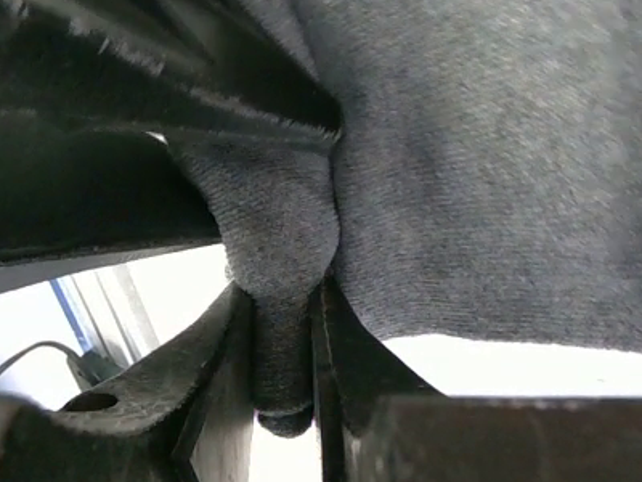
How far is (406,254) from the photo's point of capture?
0.128 m

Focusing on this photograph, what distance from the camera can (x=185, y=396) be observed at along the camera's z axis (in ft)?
0.255

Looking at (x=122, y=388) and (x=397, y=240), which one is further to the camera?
(x=397, y=240)

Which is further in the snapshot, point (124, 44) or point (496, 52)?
point (496, 52)

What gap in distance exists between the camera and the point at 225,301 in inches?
4.80

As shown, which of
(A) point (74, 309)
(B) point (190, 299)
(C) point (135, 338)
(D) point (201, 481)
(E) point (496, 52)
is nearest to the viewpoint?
(D) point (201, 481)

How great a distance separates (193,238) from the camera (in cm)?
12.8

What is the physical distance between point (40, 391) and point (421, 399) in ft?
1.594

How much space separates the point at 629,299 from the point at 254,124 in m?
0.069

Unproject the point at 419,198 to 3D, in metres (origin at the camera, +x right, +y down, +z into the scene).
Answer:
(0.019, -0.008, 0.122)

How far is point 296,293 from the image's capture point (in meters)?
0.125

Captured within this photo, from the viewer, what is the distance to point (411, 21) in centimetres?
10.7

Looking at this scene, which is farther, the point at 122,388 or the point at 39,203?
the point at 39,203

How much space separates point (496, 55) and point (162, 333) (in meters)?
0.198

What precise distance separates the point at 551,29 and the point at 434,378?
91 mm

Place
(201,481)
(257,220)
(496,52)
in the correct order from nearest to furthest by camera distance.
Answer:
1. (201,481)
2. (496,52)
3. (257,220)

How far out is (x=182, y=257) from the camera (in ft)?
0.709

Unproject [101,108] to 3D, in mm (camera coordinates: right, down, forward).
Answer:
(-27, -16, 76)

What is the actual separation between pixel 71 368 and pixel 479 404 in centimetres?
34.9

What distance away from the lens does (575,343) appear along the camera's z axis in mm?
117

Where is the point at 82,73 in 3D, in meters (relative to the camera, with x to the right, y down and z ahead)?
(-0.027, -0.019, 0.069)

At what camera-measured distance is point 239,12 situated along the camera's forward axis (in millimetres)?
111
